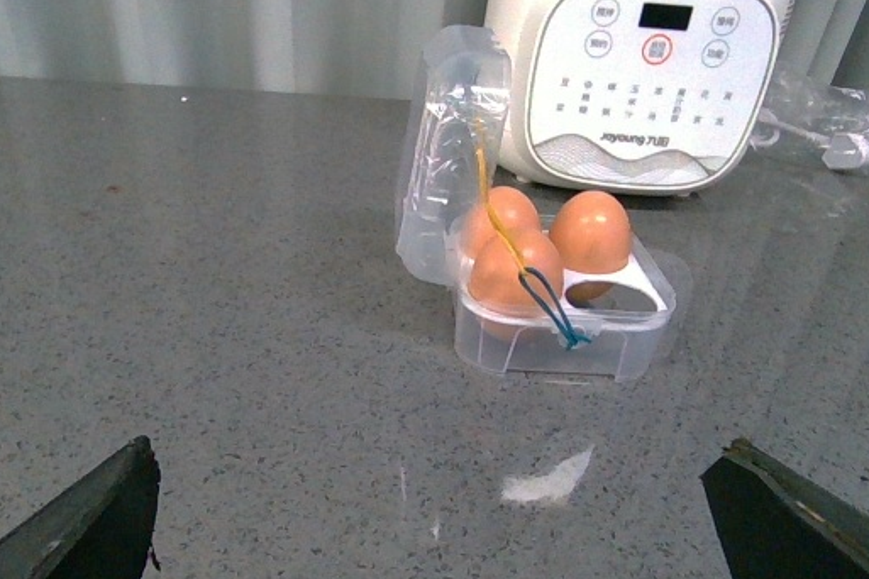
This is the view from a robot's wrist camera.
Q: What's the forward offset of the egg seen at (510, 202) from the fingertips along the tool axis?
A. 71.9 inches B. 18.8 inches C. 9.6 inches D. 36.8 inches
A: C
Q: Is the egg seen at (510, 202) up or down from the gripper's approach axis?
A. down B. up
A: A
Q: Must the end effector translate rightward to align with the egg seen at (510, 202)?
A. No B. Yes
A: B
